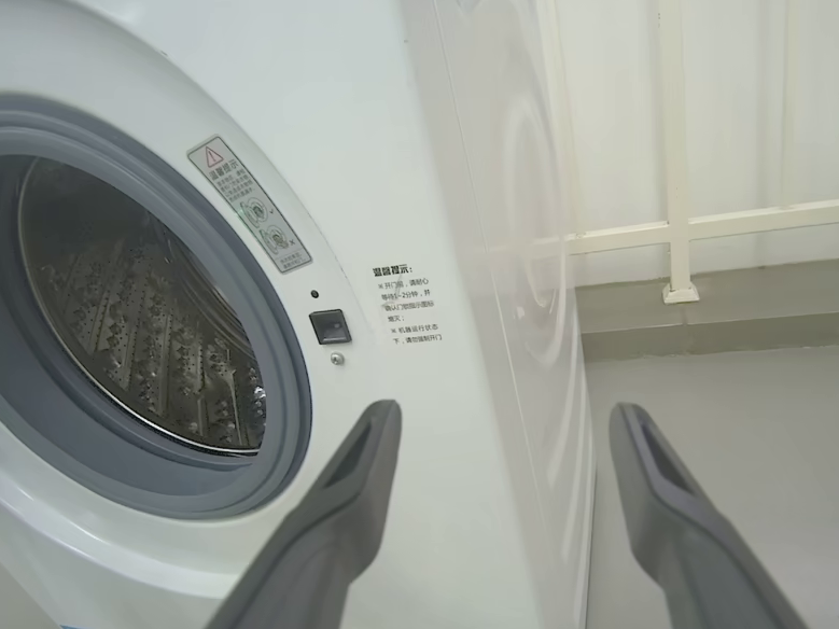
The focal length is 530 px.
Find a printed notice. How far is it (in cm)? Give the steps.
Pixel: (214, 161)
Endpoints: (202, 144), (300, 266)
Span in the image = √((300 − 202)² + (266 − 144)²) = 156 px
Actual span ≈ 8.1 cm
Distance = focal length × actual span / span in the image = 530 × 8.1 / 156 = 27.5 cm
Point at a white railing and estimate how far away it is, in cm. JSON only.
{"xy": [693, 231], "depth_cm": 99.2}
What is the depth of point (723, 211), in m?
1.015
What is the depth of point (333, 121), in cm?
23.9
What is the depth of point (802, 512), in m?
0.658
